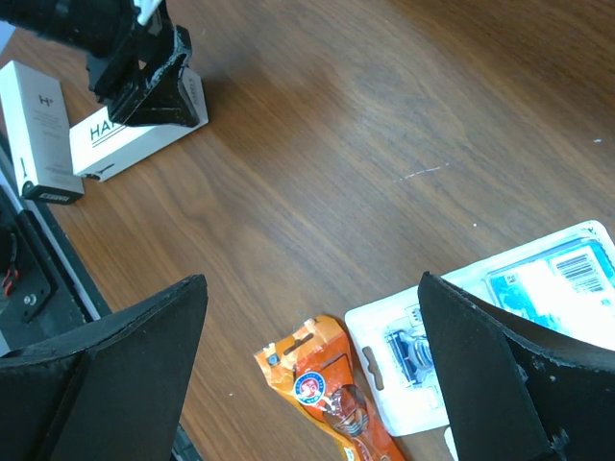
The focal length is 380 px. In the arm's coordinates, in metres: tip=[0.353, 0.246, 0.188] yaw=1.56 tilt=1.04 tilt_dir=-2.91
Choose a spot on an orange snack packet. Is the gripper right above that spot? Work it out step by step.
Orange snack packet: pixel (306, 365)
Spot straight below the gripper: (392, 281)
Offset right in the picture ≈ -0.065 m
Offset up in the picture ≈ -0.067 m
Picture right, in the arm's axes = (cos(yaw), sin(yaw)) = (cos(1.56), sin(1.56)) = (0.011, 1.000)
Picture up, in the arm's axes = (-sin(yaw), cos(yaw)) = (-1.000, 0.011)
Move = offset right · picture right + offset up · picture up = -0.065 · (0.011, 1.000) + (-0.067) · (-1.000, 0.011) = (0.066, -0.066) m
Goal = tip + move = (0.353, 0.246) + (0.066, -0.066) = (0.419, 0.180) m
Length of the move = √(0.066² + (-0.066)²) = 0.093 m
Lined up (within 0.02 m)? 0.093 ≥ 0.02, so no
